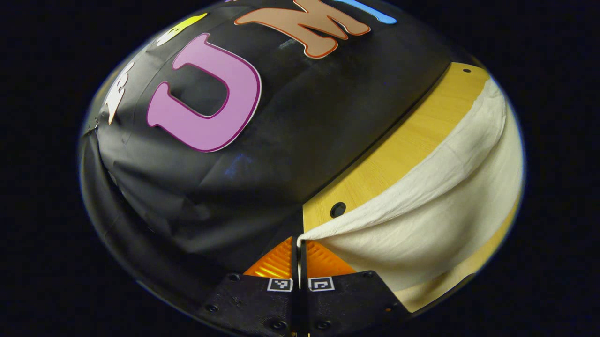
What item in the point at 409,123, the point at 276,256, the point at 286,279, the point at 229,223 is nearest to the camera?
the point at 286,279

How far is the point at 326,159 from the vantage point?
15.92 inches

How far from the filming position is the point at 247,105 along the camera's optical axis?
281 millimetres

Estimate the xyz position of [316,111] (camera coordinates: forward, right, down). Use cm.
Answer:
(32.6, 3.9, -15.9)

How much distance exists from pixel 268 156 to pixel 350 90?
0.920ft

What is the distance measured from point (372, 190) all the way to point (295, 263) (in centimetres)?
31.3

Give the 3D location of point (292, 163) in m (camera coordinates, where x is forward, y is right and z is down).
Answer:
(0.390, -0.020, -0.024)

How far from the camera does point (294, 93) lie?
0.29 meters

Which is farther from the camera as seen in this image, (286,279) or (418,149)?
(418,149)

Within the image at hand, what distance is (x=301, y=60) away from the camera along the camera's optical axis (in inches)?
9.77

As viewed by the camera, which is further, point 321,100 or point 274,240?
point 274,240

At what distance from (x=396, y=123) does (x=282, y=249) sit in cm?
49.7

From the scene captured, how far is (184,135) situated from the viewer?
0.29 m

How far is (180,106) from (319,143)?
1.239 feet

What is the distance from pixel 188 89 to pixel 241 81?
0.14m

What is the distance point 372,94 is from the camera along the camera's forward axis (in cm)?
31.3

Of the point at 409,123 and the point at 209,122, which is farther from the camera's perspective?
the point at 409,123

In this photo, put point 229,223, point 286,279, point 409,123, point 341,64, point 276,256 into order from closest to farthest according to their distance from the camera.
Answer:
point 286,279 → point 276,256 → point 341,64 → point 409,123 → point 229,223

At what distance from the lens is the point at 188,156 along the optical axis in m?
0.32

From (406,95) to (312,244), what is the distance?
501 mm

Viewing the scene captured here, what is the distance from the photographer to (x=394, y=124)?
382 mm

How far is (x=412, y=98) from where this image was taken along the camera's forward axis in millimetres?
320

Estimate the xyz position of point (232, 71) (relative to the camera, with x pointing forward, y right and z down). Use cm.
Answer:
(22.4, -14.3, -23.9)
